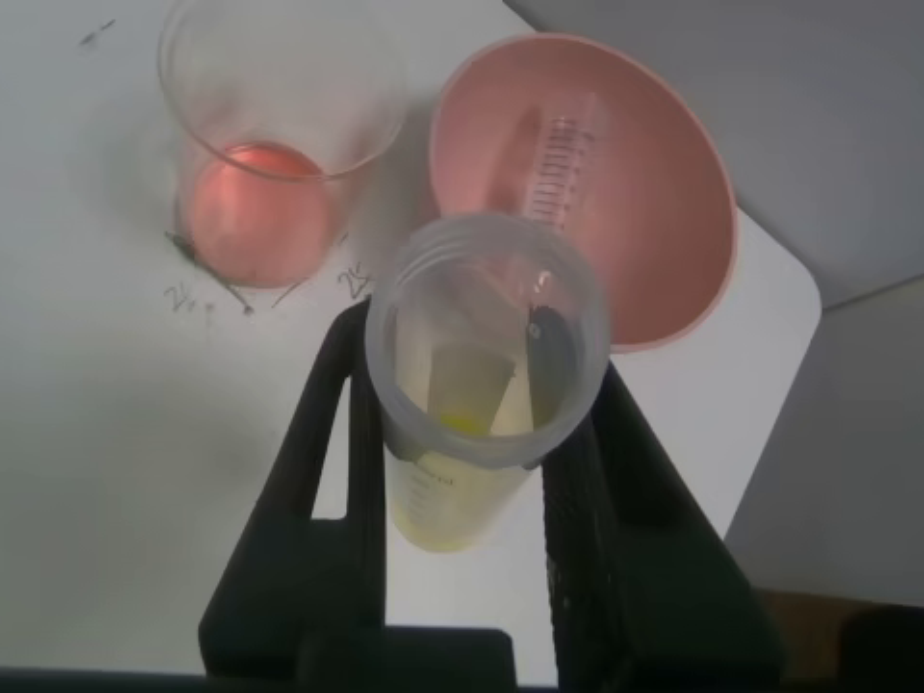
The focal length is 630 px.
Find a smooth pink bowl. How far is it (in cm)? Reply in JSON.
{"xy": [651, 230], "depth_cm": 31.9}
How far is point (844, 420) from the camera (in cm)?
48.4
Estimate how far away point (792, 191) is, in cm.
36.3
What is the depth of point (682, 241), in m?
0.304
